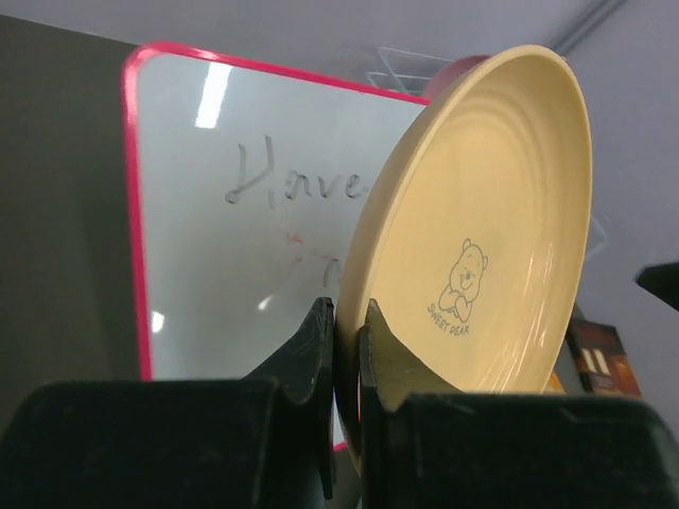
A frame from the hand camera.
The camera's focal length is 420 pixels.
1. Pixel x=406, y=177 closer than 7.6 cm to the lens?
[a] Yes [b] No
b
2. Tell me how far into the scene pixel x=376, y=28 sits, measured from the camera.
[a] 113.1 cm [b] 61.2 cm
b
3. How distant is pixel x=406, y=177 from pixel x=376, y=28?
[a] 59.2 cm [b] 169.0 cm [c] 285.7 cm [d] 100.0 cm
a
4. Please determine whether pixel x=183, y=135 is closer to the camera than pixel x=626, y=158.
[a] No [b] Yes
b
5. Which one is deeper in the image, pixel x=485, y=177 or pixel x=124, y=470?
[a] pixel x=485, y=177 [b] pixel x=124, y=470
a
6. How much distance separates the camera from pixel x=514, y=55?
[a] 8.1 cm [b] 14.6 cm
b
